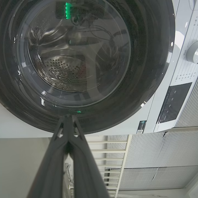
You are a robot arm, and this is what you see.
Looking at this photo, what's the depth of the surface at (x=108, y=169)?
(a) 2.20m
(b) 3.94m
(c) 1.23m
(a) 2.20m
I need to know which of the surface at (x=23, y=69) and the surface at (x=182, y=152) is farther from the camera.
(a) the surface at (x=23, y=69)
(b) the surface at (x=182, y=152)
(b) the surface at (x=182, y=152)
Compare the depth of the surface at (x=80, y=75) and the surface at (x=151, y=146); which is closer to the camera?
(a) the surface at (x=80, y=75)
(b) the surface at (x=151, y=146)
(a) the surface at (x=80, y=75)
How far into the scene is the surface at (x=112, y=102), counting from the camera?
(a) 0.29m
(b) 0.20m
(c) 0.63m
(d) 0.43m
(d) 0.43m
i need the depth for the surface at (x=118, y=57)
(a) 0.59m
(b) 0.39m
(b) 0.39m
